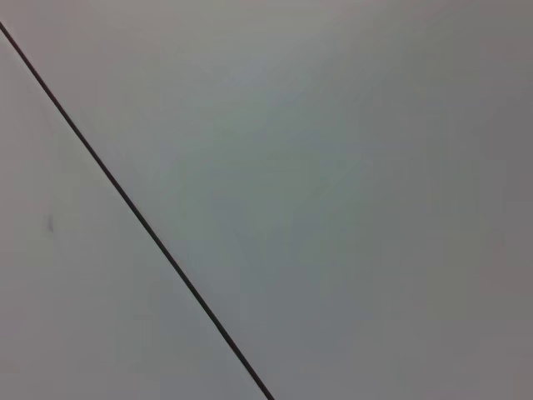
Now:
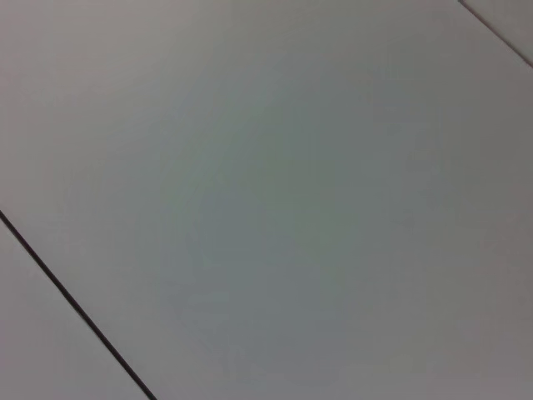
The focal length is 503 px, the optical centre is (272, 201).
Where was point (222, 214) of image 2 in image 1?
[371, 258]
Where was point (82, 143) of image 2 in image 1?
[237, 185]
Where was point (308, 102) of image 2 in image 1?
[460, 143]
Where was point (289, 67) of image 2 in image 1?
[439, 108]
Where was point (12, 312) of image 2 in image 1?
[173, 345]
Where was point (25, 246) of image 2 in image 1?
[186, 282]
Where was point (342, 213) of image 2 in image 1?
[502, 263]
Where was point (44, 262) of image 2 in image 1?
[203, 299]
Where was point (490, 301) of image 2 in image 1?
out of view
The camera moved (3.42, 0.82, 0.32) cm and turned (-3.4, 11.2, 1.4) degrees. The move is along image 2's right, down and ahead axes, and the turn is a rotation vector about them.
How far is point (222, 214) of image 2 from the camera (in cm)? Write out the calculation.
In image 1: (371, 258)
Lens distortion: small
Corrected for the turn = (371, 258) rotated by (3.4, -11.2, -1.4) degrees = (272, 226)
Shift in x = 272 - 222 = 50 px
Pixels from centre = 272 - 272 = 0 px
Depth = (focal length * move right - pixels from centre * move ahead) / shift = (503 * 3.42 - 0 * 0.32) / 50 = (1720.26 - 0) / 50 = 1720.26 / 50 = 34.4 cm
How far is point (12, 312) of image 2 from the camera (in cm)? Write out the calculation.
In image 1: (173, 345)
Lens distortion: small
Corrected for the turn = (173, 345) rotated by (3.4, -11.2, -1.4) degrees = (71, 324)
Shift in x = 71 - 12 = 59 px
Pixels from centre = 71 - 272 = -201 px
Depth = (focal length * move right - pixels from centre * move ahead) / shift = (503 * 3.42 - (-201) * 0.32) / 59 = (1720.26 - (-64.32)) / 59 = 1784.58 / 59 = 30.2 cm
